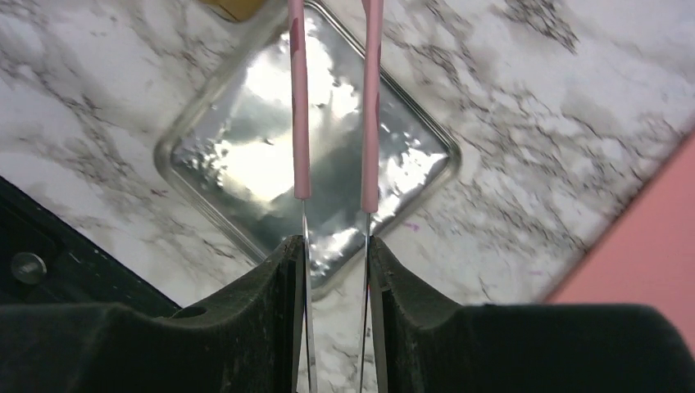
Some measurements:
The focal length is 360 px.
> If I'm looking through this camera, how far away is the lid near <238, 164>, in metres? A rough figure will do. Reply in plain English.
Relative to the camera, the lid near <238, 164> sits at a depth of 0.29 metres.
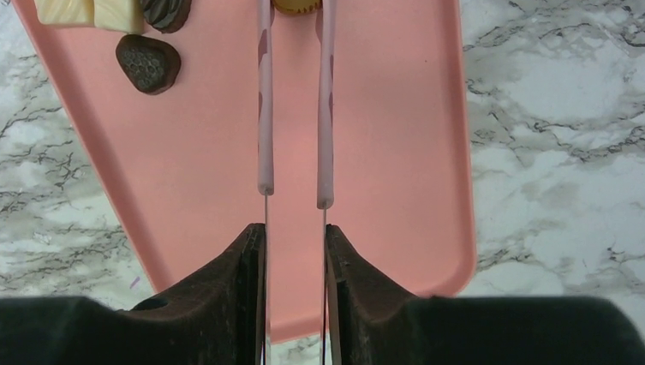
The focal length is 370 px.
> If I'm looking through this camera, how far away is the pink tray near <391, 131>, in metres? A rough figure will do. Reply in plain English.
Relative to the camera, the pink tray near <391, 131> sits at a depth of 0.23 metres.
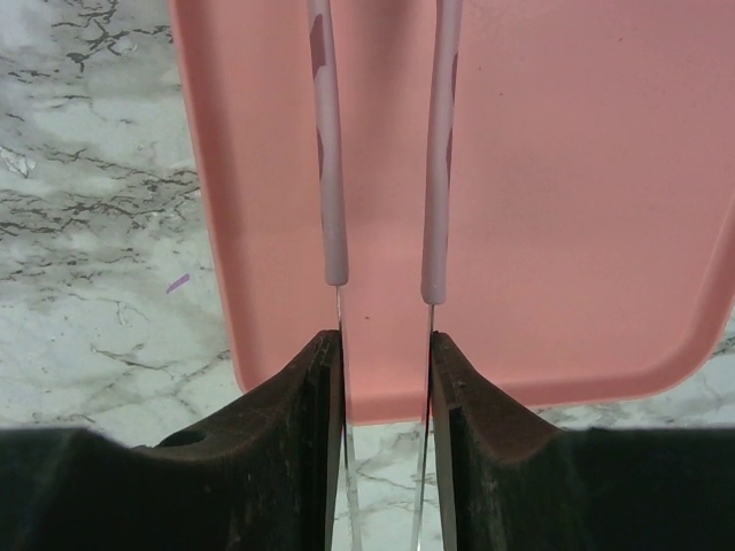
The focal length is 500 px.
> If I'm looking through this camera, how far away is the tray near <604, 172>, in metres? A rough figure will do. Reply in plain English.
Relative to the camera, the tray near <604, 172> sits at a depth of 0.19 metres.
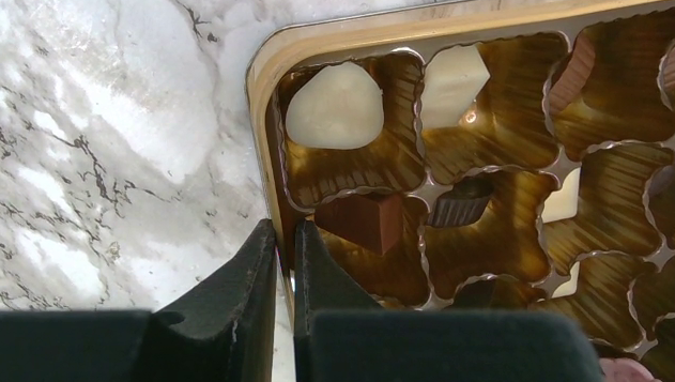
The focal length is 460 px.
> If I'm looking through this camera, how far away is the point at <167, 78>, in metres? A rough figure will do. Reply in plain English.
Relative to the camera, the point at <167, 78> sits at a depth of 0.17 metres.
